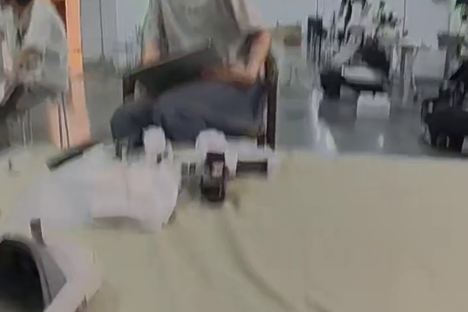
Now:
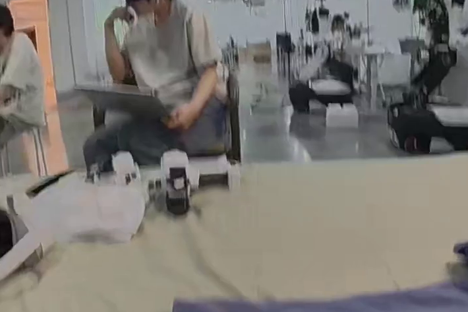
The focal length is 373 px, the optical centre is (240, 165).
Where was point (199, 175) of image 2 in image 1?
[237, 161]
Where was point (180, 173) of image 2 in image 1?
[219, 158]
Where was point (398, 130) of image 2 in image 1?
[431, 127]
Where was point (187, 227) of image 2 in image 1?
[224, 219]
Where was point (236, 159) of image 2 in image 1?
[271, 143]
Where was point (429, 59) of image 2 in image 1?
out of view
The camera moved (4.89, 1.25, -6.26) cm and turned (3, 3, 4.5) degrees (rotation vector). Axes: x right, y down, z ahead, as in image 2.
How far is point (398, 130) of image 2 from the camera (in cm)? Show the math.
In image 1: (431, 127)
Lens distortion: too large to triangulate
Depth ≈ 267.3 cm
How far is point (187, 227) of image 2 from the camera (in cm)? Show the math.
In image 1: (224, 219)
Lens distortion: small
Corrected for the turn = (224, 219) rotated by (-3, -3, -4.5) degrees = (209, 241)
Parallax in x = 209 - 187 = 22 px
Pixels from centre = 209 - 240 = -31 px
Depth = (focal length * move right - pixels from centre * move ahead) / parallax = (373 * 4.89 - (-31) * (-6.26)) / 22 = (1823.97 - 194.06) / 22 = 1629.91 / 22 = 74.1 cm
